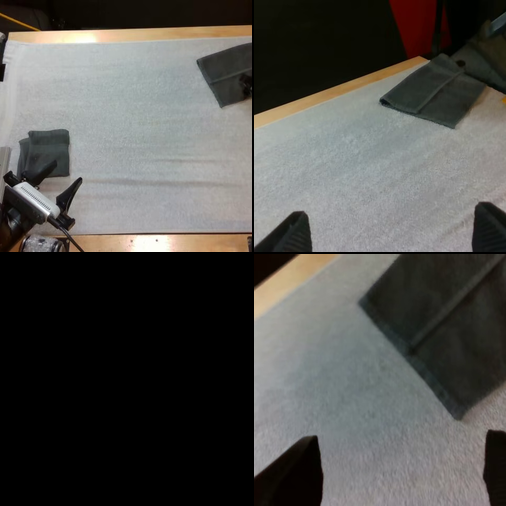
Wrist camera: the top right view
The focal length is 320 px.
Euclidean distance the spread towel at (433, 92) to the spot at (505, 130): 6.6 inches.
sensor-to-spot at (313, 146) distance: 23.0 inches.
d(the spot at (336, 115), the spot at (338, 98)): 2.4 inches.
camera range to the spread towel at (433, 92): 27.1 inches.
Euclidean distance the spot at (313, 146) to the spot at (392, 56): 22.6 inches.
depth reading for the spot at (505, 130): 23.8 inches.
